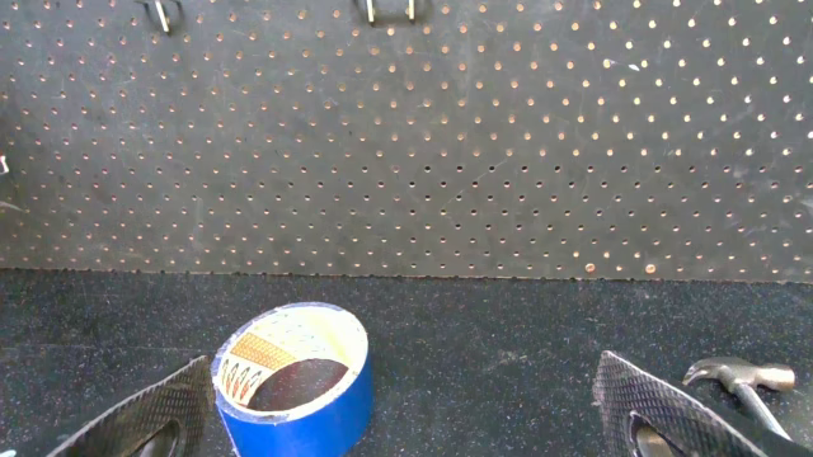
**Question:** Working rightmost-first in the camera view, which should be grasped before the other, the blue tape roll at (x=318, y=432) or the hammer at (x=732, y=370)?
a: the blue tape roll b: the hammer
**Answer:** b

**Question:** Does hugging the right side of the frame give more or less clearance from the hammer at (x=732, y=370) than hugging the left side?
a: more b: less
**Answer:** b

